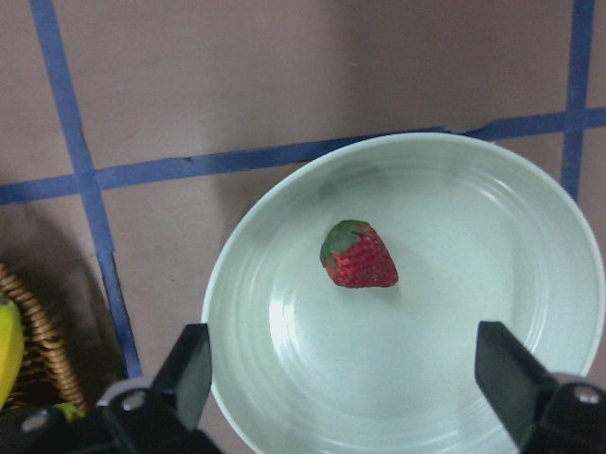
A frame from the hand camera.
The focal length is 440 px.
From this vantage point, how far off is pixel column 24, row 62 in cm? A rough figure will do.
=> I'd estimate 20 cm.
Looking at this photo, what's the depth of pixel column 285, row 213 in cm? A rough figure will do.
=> 20 cm, roughly.
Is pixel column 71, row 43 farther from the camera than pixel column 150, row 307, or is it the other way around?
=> Pixel column 150, row 307 is further.
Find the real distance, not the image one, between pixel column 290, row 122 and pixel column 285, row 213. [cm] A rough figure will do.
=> Around 4 cm.
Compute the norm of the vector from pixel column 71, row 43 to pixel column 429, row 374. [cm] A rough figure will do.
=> Best guess: 24 cm.
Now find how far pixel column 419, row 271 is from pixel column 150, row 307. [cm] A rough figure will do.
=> That's roughly 14 cm.
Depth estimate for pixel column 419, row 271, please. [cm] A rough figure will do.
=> Maybe 23 cm.
